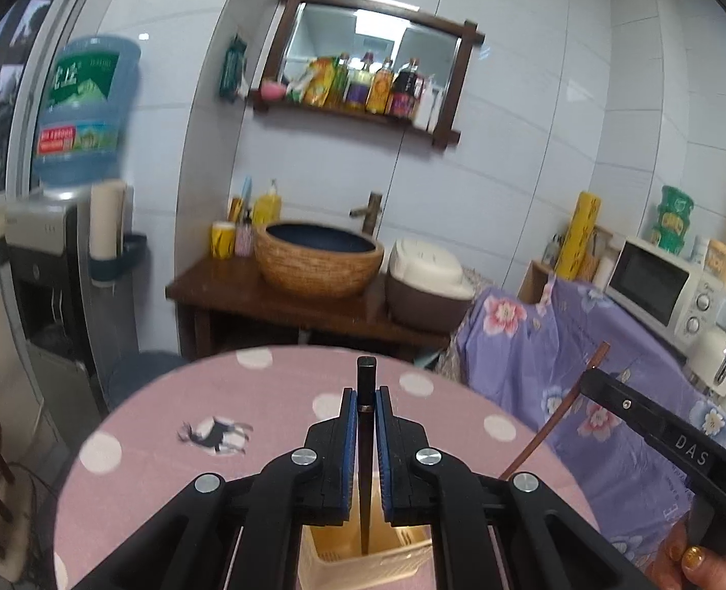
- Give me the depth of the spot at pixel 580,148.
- 104.4 cm
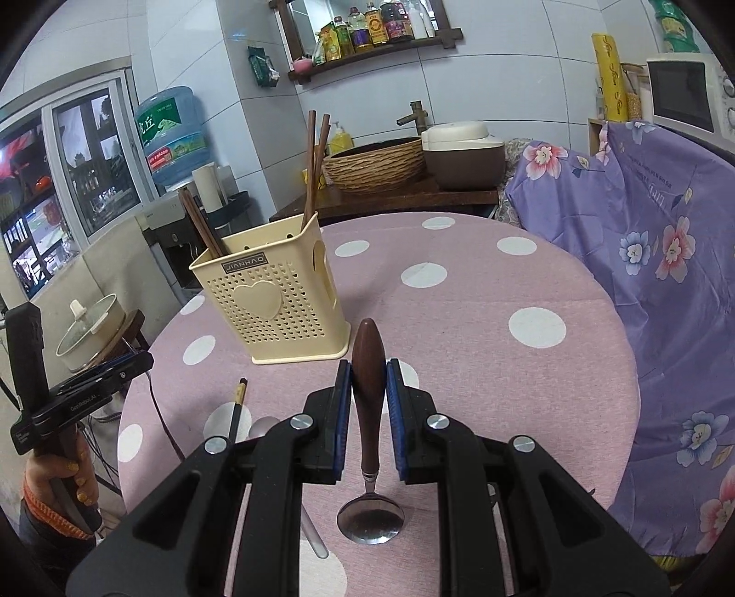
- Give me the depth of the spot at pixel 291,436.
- 7.2 cm
